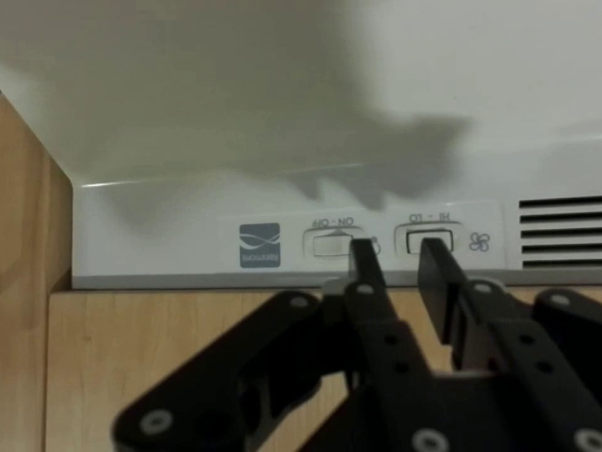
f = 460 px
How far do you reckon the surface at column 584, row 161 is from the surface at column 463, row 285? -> 10.6 centimetres.
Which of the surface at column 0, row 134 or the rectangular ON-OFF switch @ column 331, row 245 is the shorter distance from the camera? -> The rectangular ON-OFF switch @ column 331, row 245.
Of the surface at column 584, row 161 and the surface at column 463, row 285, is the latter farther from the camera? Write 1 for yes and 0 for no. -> 0
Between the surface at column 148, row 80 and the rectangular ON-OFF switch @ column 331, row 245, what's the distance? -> 10.9 centimetres.
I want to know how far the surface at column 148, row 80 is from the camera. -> 18.9 centimetres.
